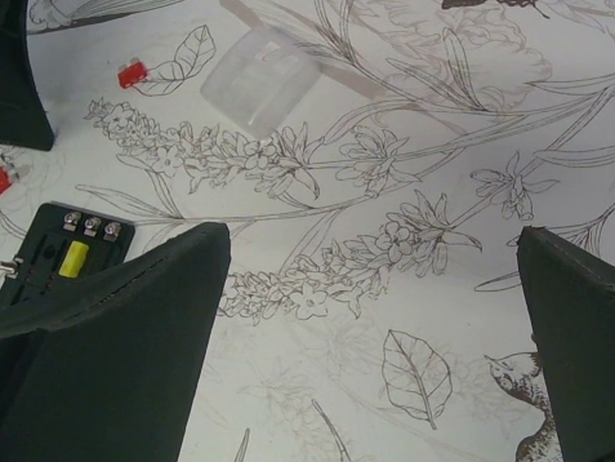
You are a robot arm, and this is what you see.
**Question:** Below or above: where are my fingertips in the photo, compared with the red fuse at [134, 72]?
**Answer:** below

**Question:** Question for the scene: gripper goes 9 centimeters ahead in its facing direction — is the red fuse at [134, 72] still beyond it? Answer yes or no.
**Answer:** yes

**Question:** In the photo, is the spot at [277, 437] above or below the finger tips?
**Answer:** below

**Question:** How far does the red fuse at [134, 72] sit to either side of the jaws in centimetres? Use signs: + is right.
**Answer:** -16.5

